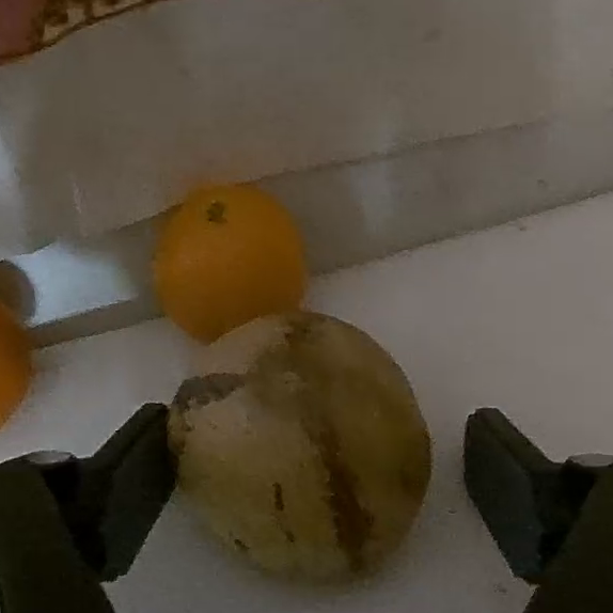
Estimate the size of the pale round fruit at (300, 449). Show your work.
Real size ≈ 4.4 cm
Endpoints: (237, 551), (370, 337)
Size in the image = √((370 - 237)² + (551 - 337)²) = 252 px
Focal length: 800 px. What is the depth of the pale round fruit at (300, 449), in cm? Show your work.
Depth = focal length × real size / size in the image = 800 × 4.4 / 252 = 14.0 cm
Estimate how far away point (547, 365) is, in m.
0.18
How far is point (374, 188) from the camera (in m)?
0.19
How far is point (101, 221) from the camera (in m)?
0.17
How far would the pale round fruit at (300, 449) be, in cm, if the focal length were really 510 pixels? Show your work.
Depth = focal length × real size / size in the image = 510 × 4.4 / 252 = 8.9 cm
